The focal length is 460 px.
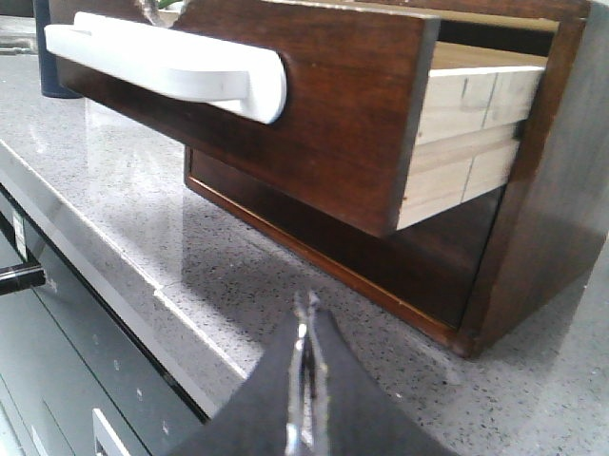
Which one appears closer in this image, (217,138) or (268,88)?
(268,88)

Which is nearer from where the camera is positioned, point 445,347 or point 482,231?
point 482,231

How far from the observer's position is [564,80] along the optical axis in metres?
0.227

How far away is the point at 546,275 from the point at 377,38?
0.842 ft

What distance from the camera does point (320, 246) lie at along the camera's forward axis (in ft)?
1.204

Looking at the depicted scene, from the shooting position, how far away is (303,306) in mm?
319

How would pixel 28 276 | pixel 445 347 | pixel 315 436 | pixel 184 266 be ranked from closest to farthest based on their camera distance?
pixel 315 436 → pixel 445 347 → pixel 184 266 → pixel 28 276

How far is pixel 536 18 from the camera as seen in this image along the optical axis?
0.230 metres

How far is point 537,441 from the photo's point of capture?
240mm

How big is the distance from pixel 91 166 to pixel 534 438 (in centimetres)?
48.4

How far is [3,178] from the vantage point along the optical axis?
0.581 metres

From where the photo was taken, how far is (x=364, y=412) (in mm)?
71

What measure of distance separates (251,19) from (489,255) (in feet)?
0.583

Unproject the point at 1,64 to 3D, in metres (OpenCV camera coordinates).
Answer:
(-0.672, -0.338, 1.028)

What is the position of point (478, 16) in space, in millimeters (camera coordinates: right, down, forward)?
(94, -111, 260)

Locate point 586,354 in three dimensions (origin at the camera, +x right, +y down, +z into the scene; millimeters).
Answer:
(187, 92, 315)

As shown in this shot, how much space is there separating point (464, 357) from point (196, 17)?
246mm

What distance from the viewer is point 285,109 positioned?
0.196 metres

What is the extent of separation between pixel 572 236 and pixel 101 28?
35.3cm

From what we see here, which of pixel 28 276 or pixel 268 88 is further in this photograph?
pixel 28 276

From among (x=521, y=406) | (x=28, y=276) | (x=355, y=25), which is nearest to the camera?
(x=355, y=25)

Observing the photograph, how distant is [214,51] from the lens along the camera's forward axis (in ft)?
0.690
